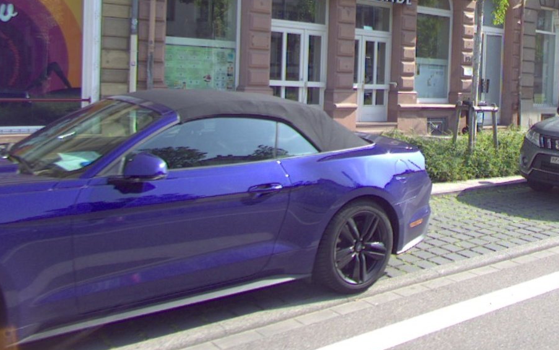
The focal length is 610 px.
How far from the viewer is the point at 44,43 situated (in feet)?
35.3

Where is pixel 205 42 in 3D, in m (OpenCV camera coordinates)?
(-1.49, -2.59, 12.48)

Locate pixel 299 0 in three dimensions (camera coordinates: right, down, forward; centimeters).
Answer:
(53, -434, 1559)

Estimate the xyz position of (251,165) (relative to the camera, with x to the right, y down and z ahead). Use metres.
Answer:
(-0.17, -0.07, 4.05)

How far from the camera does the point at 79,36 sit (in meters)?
11.1

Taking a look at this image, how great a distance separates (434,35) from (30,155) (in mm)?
14990

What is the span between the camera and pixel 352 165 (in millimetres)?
4438

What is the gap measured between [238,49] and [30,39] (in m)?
3.98

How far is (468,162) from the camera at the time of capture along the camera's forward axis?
933 centimetres

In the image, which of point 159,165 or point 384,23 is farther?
point 384,23

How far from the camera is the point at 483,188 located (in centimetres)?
853

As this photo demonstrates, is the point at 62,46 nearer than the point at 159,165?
No

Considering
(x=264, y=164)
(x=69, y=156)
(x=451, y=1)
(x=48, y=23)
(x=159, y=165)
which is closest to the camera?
(x=159, y=165)

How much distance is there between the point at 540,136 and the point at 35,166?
6.77 meters

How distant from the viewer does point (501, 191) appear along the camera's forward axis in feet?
27.9

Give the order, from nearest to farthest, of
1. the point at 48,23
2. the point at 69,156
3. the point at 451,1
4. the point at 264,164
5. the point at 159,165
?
the point at 159,165 < the point at 69,156 < the point at 264,164 < the point at 48,23 < the point at 451,1

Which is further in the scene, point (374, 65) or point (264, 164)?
point (374, 65)

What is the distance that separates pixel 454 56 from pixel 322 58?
14.9 feet

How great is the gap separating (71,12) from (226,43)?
10.3 feet

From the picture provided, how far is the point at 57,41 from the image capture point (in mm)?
10857

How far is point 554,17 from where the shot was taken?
62.4 feet

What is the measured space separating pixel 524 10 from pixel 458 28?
275 centimetres

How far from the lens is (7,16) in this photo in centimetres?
1038
